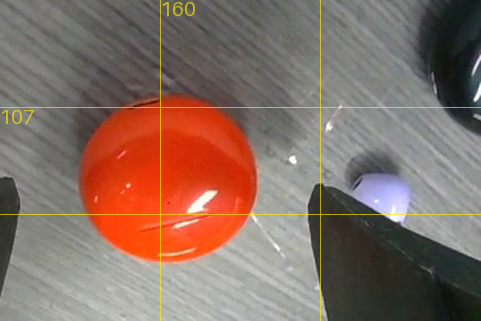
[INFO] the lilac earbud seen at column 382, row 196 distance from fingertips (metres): 0.06
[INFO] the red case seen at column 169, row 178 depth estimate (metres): 0.14
